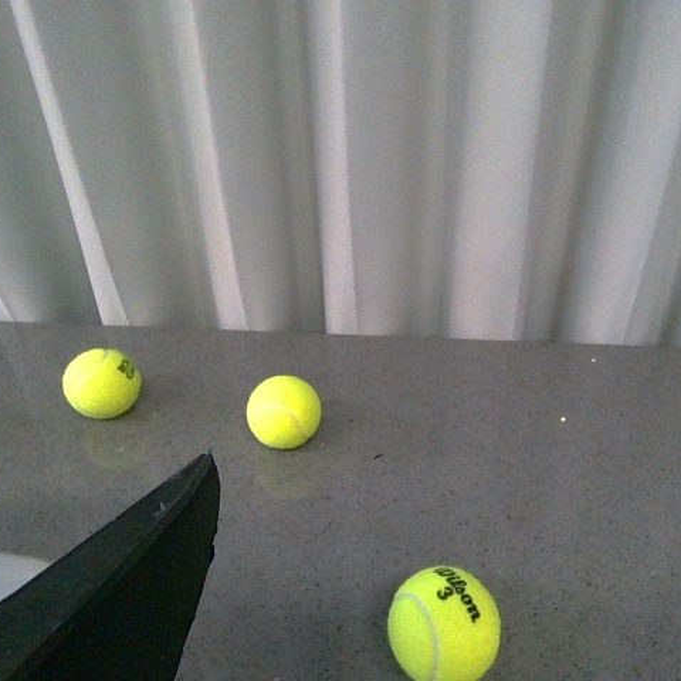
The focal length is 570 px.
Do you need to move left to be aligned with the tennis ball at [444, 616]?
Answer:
no
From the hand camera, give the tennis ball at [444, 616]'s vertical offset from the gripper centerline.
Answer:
down: 220 mm
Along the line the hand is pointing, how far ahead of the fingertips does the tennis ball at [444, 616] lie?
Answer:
123 mm
